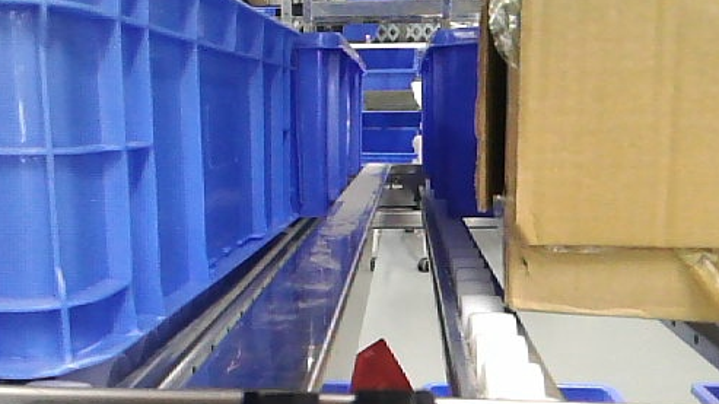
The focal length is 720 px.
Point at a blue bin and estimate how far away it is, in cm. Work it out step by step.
Pixel: (449, 60)
Edges: (448, 30), (451, 213)
Size in the image = sqrt((451 - 448)^2 + (213 - 30)^2) = 183 px
Actual size ≈ 16.4 cm
Distance from the camera = focal length * actual size / size in the image = 720 * 16.4 / 183 = 64.5 cm
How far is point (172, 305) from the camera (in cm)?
33.4
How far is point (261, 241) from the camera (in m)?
0.497
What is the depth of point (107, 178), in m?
0.280
